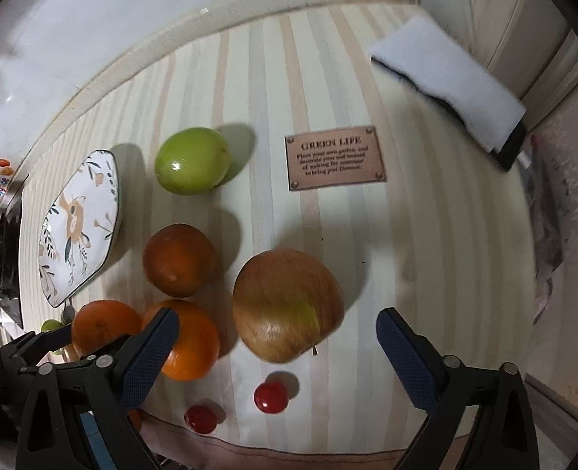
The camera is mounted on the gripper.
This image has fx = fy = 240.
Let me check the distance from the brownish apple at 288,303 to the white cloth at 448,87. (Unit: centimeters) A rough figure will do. 21 centimeters
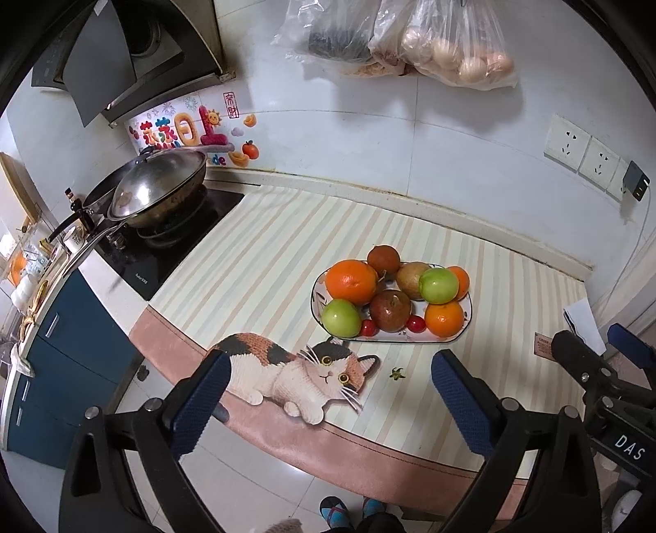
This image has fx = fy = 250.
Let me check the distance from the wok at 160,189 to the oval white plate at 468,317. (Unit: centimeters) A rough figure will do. 68 centimeters
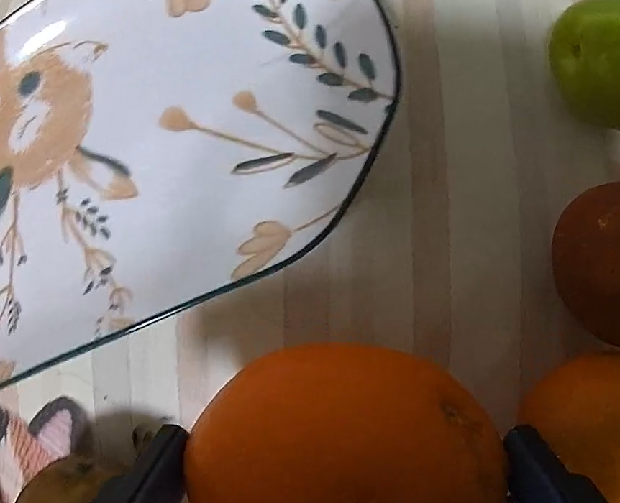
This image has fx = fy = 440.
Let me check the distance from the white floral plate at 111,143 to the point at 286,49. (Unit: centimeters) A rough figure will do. 6 centimeters
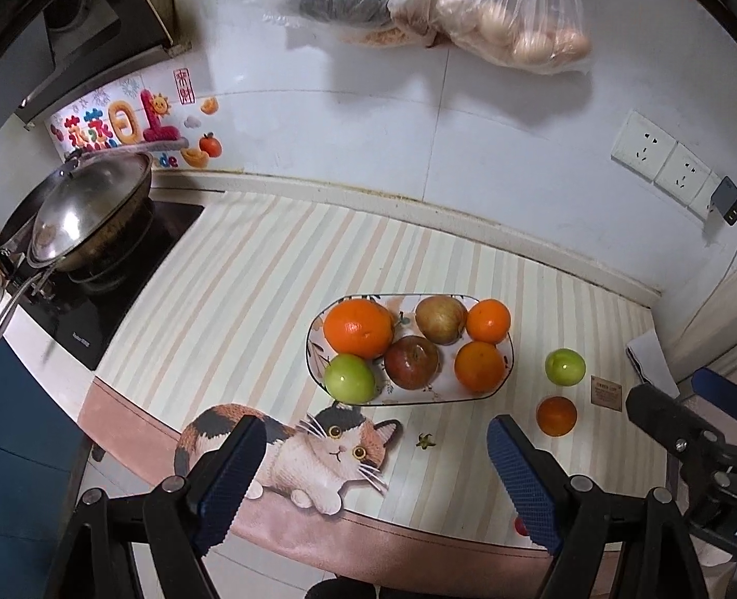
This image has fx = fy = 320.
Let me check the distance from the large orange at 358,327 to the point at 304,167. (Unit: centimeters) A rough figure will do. 36 centimeters
